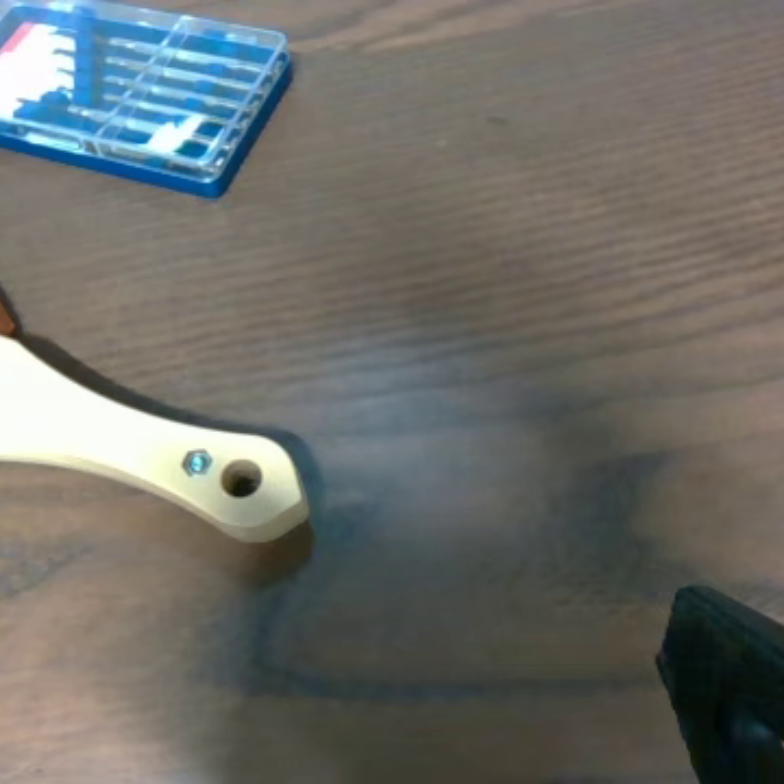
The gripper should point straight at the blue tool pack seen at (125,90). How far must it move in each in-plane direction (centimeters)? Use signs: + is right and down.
[-7.5, -6.3]
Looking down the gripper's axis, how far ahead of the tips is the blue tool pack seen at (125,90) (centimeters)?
21.7
